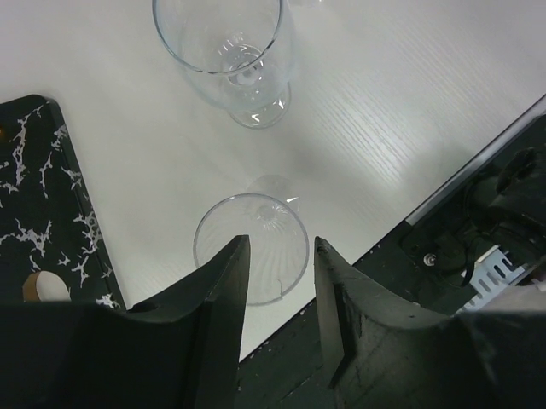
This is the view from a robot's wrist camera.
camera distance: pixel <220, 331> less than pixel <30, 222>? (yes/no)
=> yes
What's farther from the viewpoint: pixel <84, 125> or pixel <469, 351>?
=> pixel <84, 125>
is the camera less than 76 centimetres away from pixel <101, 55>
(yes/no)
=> yes
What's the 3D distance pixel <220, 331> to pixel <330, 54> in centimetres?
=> ~32.4 centimetres
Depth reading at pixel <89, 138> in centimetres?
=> ~35.8 centimetres
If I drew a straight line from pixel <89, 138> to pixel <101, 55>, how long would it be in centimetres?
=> ~8.8 centimetres
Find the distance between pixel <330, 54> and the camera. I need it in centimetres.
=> ~34.0 centimetres
